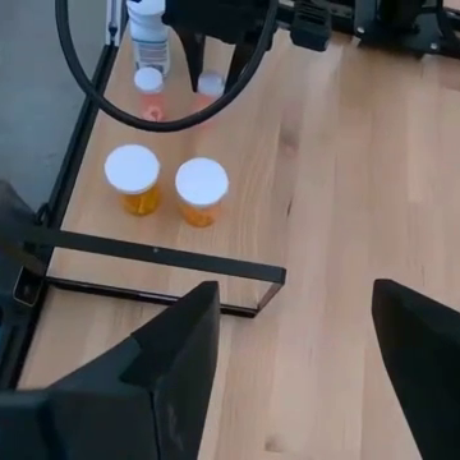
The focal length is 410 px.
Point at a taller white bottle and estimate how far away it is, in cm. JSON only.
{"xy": [147, 27], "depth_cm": 40.0}
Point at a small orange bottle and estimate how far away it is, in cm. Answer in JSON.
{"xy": [133, 165], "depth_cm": 35.2}
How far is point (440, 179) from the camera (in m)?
0.53
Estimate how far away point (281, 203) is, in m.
0.48
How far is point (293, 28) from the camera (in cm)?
32.7
